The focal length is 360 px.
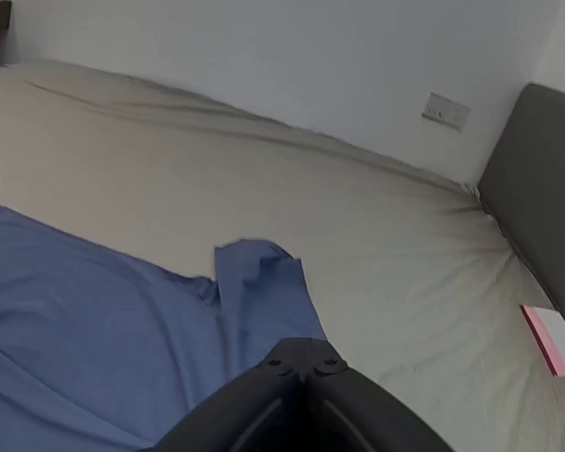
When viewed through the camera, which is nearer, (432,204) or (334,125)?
(432,204)

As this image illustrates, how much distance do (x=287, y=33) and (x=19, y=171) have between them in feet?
3.158

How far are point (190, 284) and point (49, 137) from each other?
22.82 inches

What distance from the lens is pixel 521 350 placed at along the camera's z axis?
57.0 cm

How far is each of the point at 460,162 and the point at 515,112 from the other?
11.92 inches

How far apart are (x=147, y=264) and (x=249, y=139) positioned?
25.06 inches

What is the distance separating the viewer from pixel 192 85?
4.167 ft

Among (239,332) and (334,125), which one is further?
(334,125)

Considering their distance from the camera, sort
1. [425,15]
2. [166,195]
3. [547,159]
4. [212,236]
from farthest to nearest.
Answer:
[425,15] > [547,159] > [166,195] > [212,236]

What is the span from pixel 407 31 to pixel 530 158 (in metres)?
0.615

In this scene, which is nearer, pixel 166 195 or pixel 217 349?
pixel 217 349

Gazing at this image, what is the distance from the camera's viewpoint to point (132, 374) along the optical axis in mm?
378

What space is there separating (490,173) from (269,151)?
0.856 m

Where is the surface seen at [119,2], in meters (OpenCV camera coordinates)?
(-0.663, -0.857, 1.121)

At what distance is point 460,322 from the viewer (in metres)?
0.608

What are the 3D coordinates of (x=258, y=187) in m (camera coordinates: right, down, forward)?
(-0.057, -0.090, 0.835)

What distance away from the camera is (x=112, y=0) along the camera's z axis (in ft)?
3.665

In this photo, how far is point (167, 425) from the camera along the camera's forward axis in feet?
1.118

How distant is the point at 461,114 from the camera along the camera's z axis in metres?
1.190

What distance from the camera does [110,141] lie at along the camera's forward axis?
2.684 ft

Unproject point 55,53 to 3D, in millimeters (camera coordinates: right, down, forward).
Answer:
(-1028, -733, 1249)

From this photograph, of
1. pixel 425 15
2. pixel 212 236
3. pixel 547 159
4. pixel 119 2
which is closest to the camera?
pixel 212 236

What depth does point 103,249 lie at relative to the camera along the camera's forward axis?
524mm
